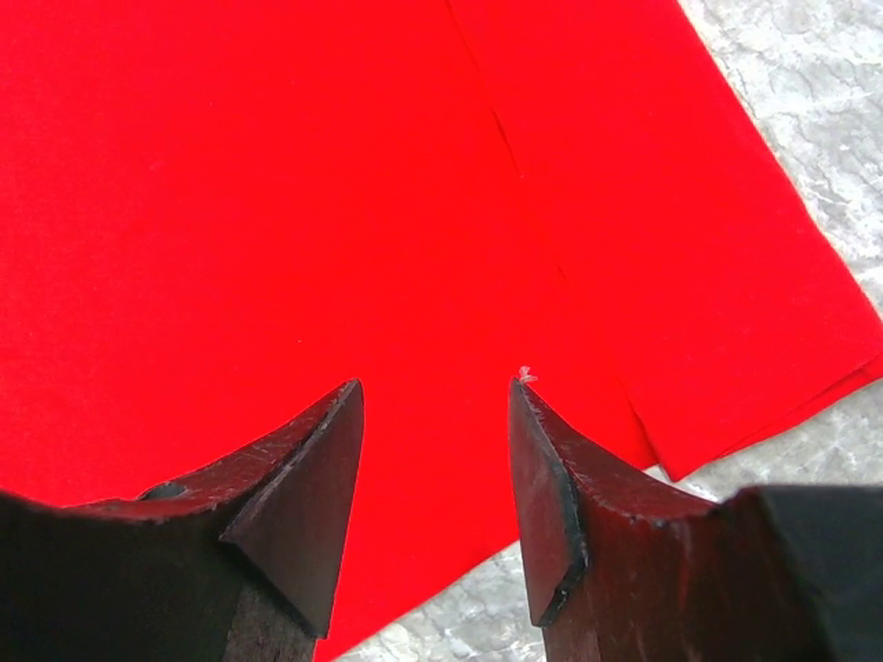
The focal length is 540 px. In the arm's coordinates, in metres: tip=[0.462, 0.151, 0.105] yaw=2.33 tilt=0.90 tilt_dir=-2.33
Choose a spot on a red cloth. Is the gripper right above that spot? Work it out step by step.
Red cloth: at (265, 203)
Going straight down, the gripper lands at: (456, 374)
Offset right in the image ~ -0.086 m
Offset up in the image ~ 0.078 m
Image right, in the arm's axes = (cos(yaw), sin(yaw)) = (cos(2.33), sin(2.33)) = (-0.688, 0.725)
Image up, in the arm's axes = (-sin(yaw), cos(yaw)) = (-0.725, -0.688)
Move = offset right * image right + offset up * image up = -0.086 * (-0.688, 0.725) + 0.078 * (-0.725, -0.688) = (0.003, -0.116) m
Goal = tip + move = (0.462, 0.151) + (0.003, -0.116) = (0.465, 0.035) m
Distance to move = sqrt(0.003**2 + (-0.116)**2) = 0.116 m
Lined up (within 0.02 m)? 0.116 >= 0.02, so no
